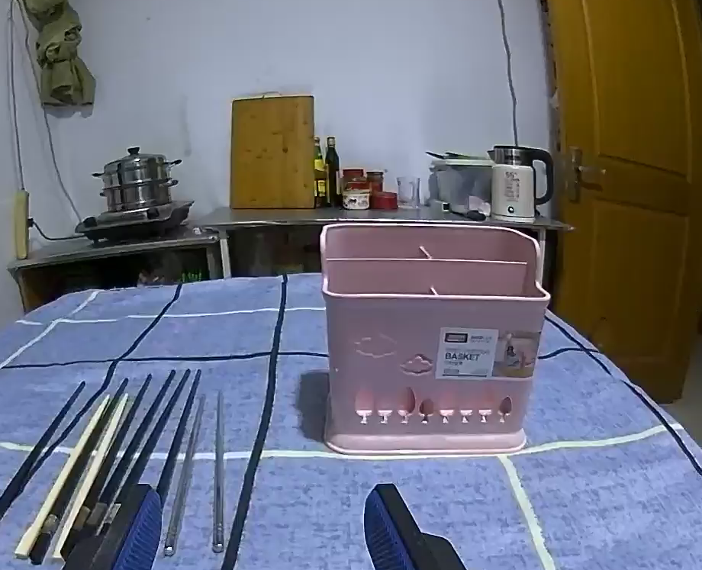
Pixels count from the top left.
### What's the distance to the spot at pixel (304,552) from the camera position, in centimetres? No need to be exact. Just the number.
21

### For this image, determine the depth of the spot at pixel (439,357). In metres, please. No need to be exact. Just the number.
0.29

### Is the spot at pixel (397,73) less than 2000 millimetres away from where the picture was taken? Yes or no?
yes

